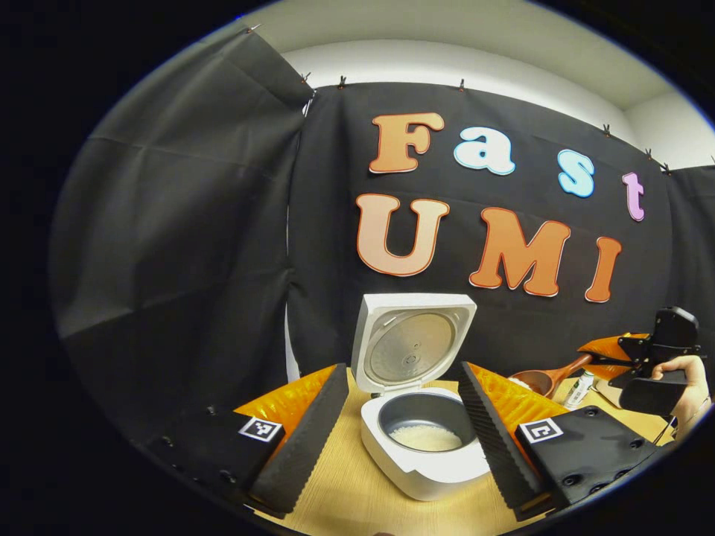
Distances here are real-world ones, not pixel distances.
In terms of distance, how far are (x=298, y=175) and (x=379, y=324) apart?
0.82 metres

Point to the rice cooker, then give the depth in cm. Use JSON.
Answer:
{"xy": [424, 438], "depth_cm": 36.3}

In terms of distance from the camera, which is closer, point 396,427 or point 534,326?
point 396,427

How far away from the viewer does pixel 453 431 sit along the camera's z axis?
368 millimetres

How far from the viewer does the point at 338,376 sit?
136 mm

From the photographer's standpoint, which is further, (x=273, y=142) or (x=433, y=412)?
(x=273, y=142)

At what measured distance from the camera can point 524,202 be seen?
0.66 meters

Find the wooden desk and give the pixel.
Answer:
(343, 491)

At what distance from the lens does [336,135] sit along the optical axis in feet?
2.90

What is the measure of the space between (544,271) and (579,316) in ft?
0.92

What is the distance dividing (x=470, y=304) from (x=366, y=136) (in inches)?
32.83

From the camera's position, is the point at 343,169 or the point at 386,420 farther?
the point at 343,169

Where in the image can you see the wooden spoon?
[548, 378]

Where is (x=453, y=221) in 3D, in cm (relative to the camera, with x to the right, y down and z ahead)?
(32.5, -18.4, 75.1)

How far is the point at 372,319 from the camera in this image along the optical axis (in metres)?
0.34

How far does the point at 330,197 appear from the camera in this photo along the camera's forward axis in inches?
35.51

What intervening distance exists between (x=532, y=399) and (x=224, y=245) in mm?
753

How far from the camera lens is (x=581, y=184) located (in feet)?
1.84

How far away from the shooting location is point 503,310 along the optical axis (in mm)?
708

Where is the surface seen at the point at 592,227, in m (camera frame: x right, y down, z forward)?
(0.876, -0.184, 0.558)
